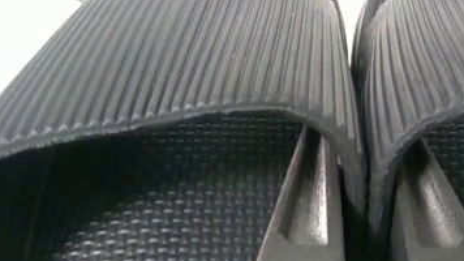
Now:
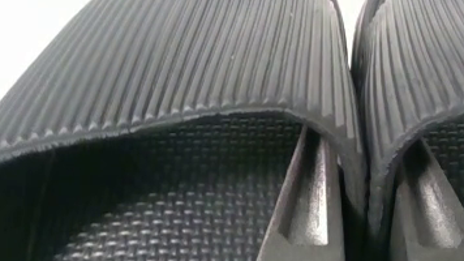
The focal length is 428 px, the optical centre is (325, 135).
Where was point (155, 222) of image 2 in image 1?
moved
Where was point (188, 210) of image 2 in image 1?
moved
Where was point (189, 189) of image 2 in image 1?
moved
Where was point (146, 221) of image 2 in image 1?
moved
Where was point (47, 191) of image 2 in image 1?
on the gripper
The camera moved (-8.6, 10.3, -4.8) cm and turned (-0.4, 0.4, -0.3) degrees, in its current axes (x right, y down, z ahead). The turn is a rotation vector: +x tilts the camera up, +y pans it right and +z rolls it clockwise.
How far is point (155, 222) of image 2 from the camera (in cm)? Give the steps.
In image 1: it moved, so can't triangulate
Depth by eye ≈ 9.8 cm
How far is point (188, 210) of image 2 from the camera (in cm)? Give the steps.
In image 1: it moved, so can't triangulate
Depth by eye ≈ 9.9 cm
